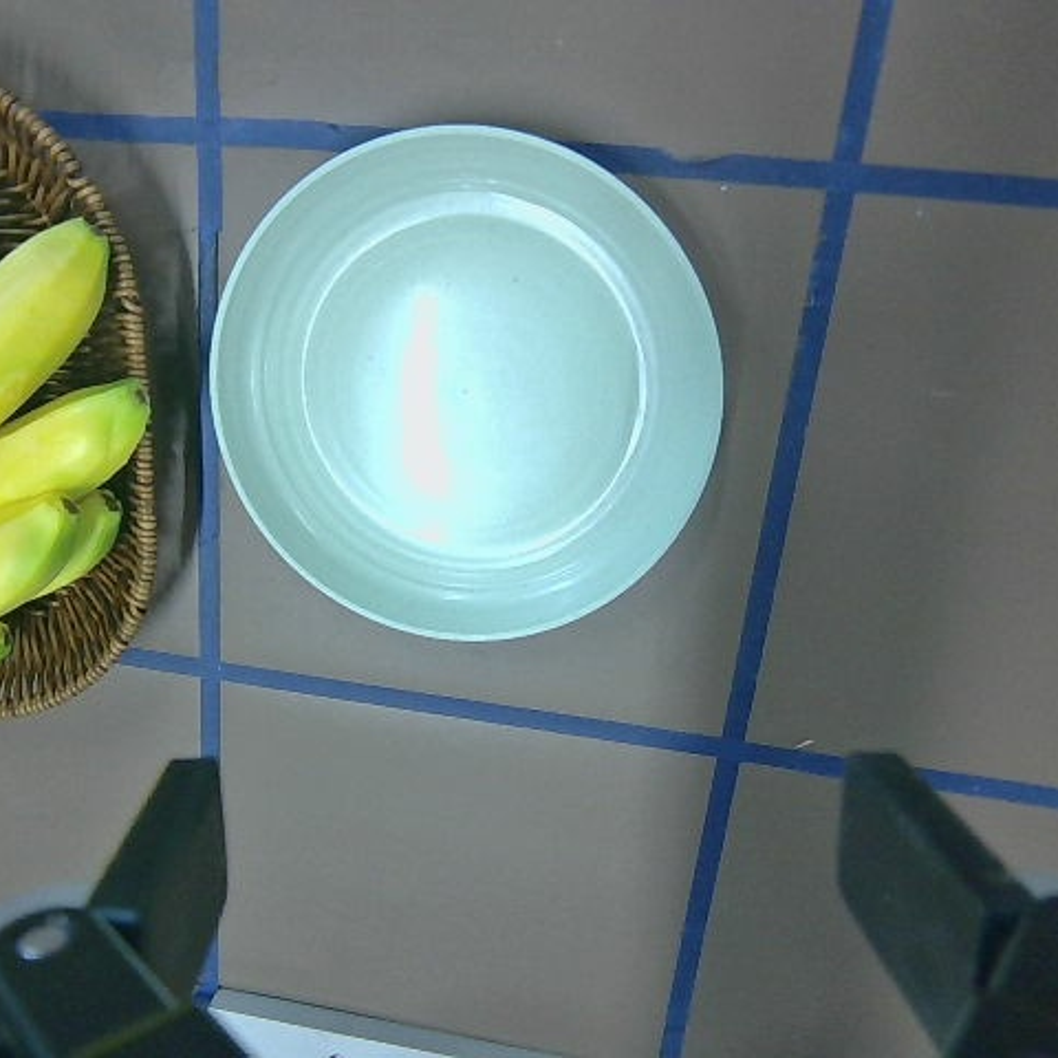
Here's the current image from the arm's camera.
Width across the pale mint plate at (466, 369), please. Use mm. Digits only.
194
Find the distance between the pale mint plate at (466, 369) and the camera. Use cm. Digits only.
40.4
